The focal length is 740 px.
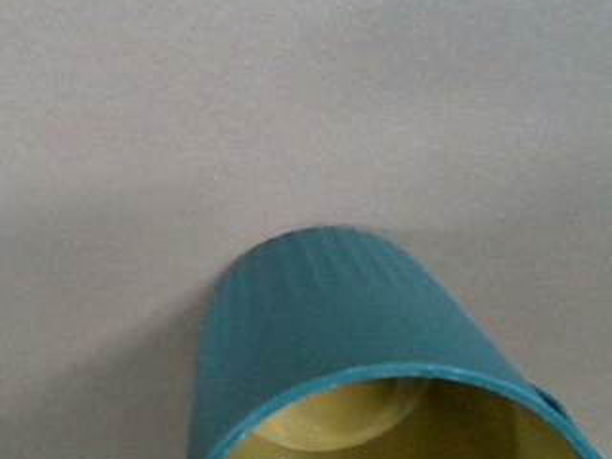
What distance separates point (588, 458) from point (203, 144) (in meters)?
0.121

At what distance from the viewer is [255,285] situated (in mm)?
187

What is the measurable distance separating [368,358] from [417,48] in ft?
0.337

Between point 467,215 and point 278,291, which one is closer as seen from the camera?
point 278,291

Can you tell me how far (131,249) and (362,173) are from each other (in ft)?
0.227

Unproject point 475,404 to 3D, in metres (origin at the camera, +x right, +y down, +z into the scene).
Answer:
(0.044, 0.046, 0.201)

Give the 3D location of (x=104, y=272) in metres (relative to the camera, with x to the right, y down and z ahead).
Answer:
(-0.058, 0.012, 0.208)

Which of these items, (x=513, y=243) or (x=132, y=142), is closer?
(x=132, y=142)

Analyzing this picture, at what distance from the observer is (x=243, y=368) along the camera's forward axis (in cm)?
14.7

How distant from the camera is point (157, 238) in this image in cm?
20.8

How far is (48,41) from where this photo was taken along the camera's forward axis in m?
0.187

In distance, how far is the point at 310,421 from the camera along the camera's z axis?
0.756 ft

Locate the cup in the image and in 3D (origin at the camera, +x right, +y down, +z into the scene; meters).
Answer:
(356, 358), at (0.009, 0.023, 0.135)

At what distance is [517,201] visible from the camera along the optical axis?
0.730 ft

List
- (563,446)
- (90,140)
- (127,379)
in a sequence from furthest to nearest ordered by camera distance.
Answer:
(127,379), (90,140), (563,446)

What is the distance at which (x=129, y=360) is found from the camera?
8.56 inches

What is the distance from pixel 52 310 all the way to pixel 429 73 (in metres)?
0.126

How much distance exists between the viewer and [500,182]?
0.220 metres
